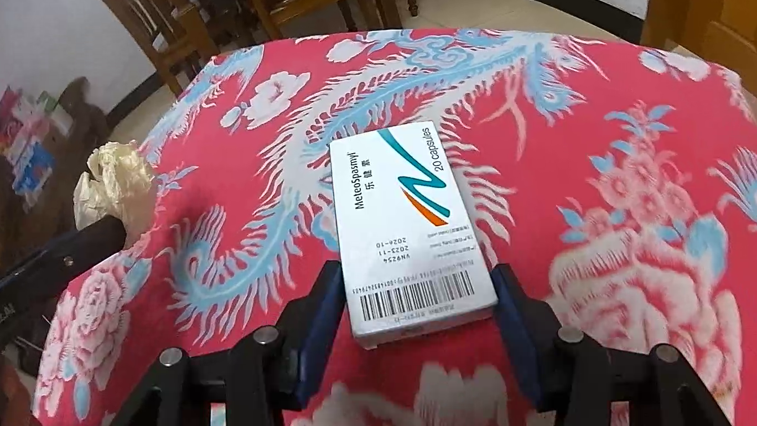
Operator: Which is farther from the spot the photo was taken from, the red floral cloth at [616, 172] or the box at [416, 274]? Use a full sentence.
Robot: Out of the red floral cloth at [616, 172] and the box at [416, 274], the one further from the camera is the red floral cloth.
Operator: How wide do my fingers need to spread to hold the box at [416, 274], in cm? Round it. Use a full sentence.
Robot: The box at [416, 274] is approximately 5cm in width.
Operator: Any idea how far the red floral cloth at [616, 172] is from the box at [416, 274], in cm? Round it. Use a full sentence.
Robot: The red floral cloth at [616, 172] and the box at [416, 274] sit about 12cm from each other.
